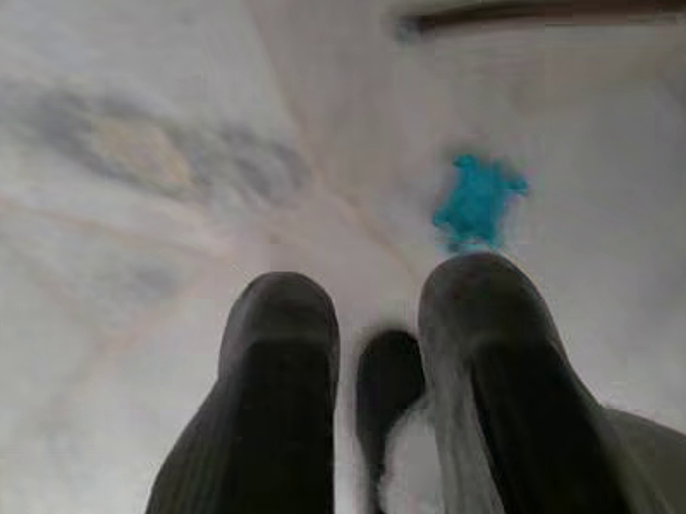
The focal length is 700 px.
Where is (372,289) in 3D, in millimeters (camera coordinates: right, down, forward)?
(26, 30, 641)

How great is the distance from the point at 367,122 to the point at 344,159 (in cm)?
4.0

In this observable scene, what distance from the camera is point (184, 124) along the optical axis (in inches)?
25.71

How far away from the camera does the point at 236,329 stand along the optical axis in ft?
0.323

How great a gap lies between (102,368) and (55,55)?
301 mm

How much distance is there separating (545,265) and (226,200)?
0.301m

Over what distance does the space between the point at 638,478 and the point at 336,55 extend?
62.8cm

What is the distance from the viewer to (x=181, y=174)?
0.650 meters

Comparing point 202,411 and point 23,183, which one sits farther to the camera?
point 23,183

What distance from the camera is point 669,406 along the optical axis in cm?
63.8

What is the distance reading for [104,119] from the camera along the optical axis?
0.655m

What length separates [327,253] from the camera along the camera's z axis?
25.35 inches

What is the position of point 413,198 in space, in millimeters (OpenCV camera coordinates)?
(65, -54, 647)

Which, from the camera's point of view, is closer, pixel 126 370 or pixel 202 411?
pixel 202 411

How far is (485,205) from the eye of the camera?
63.2 centimetres

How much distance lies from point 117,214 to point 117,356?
5.23 inches

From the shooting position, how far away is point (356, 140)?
0.651 m

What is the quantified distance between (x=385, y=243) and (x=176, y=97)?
0.787 ft

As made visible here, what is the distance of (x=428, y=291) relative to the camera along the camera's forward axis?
9.6 centimetres

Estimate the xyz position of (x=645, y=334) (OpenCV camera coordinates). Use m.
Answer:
(0.277, 0.071, 0.642)
